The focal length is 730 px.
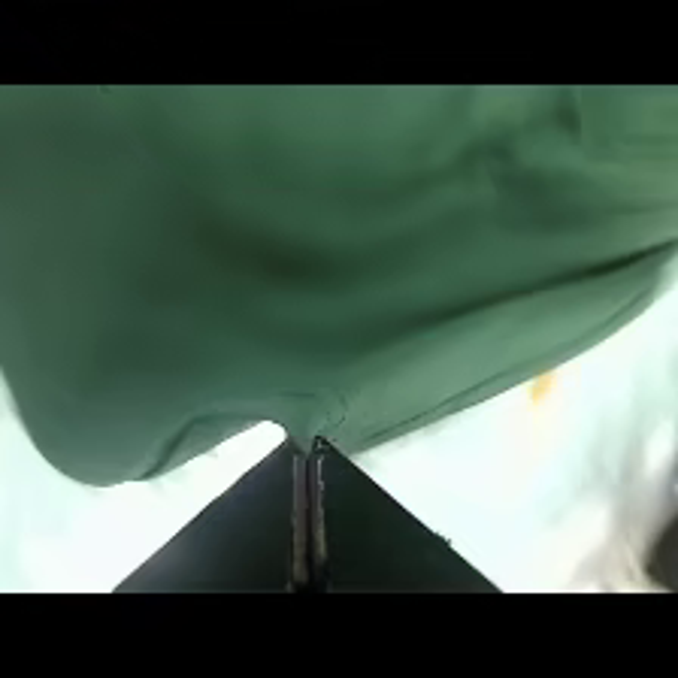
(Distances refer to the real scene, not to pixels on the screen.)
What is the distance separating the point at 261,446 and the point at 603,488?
0.377 meters

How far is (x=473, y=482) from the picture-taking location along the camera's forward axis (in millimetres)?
430

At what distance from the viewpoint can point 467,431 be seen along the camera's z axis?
1.354 feet

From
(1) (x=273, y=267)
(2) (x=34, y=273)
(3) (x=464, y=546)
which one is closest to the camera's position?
(2) (x=34, y=273)

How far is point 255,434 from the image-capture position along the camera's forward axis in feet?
0.965

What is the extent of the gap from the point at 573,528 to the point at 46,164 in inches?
18.45

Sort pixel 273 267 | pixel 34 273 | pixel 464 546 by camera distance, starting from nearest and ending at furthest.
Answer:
1. pixel 34 273
2. pixel 273 267
3. pixel 464 546

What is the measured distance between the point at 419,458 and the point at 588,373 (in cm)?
18.9

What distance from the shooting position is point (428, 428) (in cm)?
38.4

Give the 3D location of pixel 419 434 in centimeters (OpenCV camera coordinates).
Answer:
(5.4, 4.4, 37.9)

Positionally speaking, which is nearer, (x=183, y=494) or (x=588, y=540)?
(x=183, y=494)

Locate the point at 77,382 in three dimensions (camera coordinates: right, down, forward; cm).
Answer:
(-8.0, 1.1, 24.3)

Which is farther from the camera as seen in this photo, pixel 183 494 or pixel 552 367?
pixel 552 367

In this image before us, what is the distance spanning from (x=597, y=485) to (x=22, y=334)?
1.542 ft

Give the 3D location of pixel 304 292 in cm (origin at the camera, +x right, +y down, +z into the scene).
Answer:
(-0.5, -2.4, 30.2)

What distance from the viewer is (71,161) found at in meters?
0.224

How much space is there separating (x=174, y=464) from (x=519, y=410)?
0.834 feet

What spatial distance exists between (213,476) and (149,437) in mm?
35

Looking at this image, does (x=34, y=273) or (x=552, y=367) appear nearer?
(x=34, y=273)

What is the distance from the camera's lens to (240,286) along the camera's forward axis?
28.1 cm

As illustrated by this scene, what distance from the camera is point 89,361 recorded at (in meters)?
0.243

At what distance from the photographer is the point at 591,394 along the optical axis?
52.2 centimetres

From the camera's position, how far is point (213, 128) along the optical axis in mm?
254
